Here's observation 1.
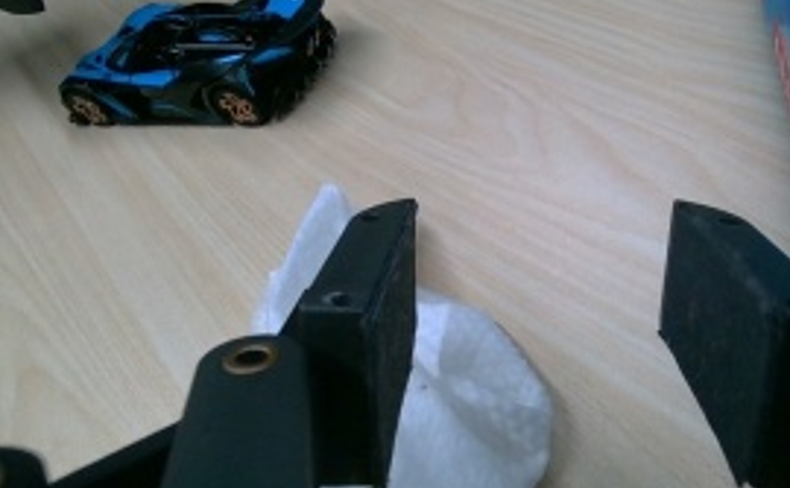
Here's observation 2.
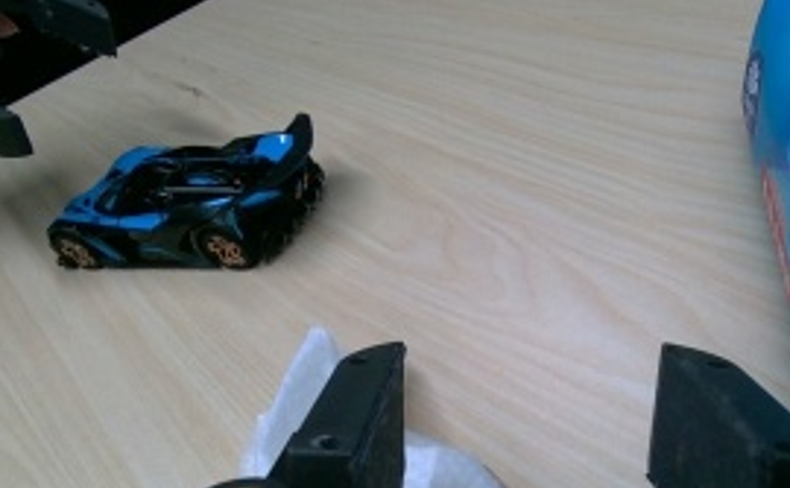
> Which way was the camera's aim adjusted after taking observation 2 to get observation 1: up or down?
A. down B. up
A
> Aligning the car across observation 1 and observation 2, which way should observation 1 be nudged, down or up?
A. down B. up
A
